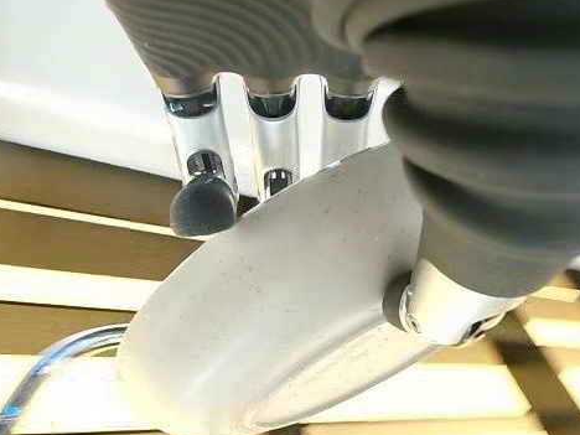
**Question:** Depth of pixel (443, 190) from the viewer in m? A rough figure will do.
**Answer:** 0.07 meters from the camera.

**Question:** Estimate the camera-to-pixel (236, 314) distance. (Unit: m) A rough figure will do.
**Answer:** Its depth is about 0.12 meters.

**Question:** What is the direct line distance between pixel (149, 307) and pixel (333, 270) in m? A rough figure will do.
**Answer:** Around 0.07 meters, point to point.

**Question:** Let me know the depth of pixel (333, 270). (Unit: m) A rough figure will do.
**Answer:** Roughly 0.12 meters.

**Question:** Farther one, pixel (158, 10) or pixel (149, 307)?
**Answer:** It would be pixel (149, 307).

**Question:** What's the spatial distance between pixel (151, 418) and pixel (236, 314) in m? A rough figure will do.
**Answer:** Close to 0.06 meters.

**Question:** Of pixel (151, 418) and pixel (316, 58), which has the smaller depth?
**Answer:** Pixel (316, 58) is closer to the camera.

